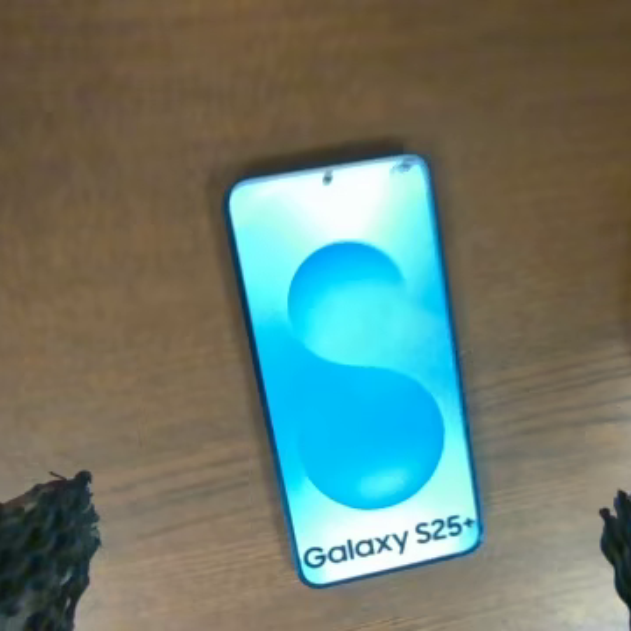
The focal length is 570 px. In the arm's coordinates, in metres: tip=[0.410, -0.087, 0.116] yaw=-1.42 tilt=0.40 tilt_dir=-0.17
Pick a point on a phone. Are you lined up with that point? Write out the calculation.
Phone: at (332, 225)
Spot straight below the gripper: (316, 380)
Error right in the image ≈ 0.005 m
Error up in the image ≈ 0.058 m
Image right, in the arm's axes = (cos(yaw), sin(yaw)) = (cos(-1.42), sin(-1.42)) = (0.150, -0.989)
Image up, in the arm's axes = (-sin(yaw), cos(yaw)) = (0.989, 0.150)
Move = error right · image right + error up · image up = 0.005 · (0.150, -0.989) + 0.058 · (0.989, 0.150) = (0.058, 0.004) m
New position = tip + move = (0.410, -0.087) + (0.058, 0.004) = (0.468, -0.083) m
Length of the move = √(0.058² + 0.004²) = 0.058 m
Lined up (within 0.02 m)? 0.058 ≥ 0.02, so no
